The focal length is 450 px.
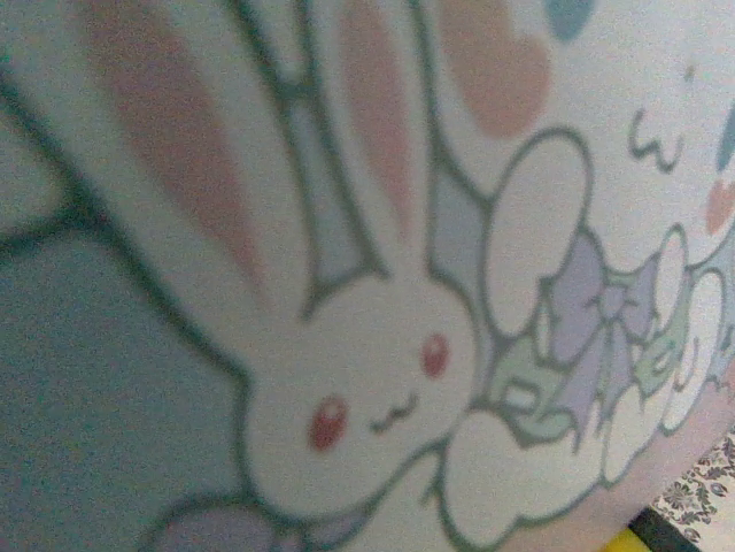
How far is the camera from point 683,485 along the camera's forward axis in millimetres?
520

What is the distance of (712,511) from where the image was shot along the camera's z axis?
1.638 feet

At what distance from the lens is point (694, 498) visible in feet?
1.679
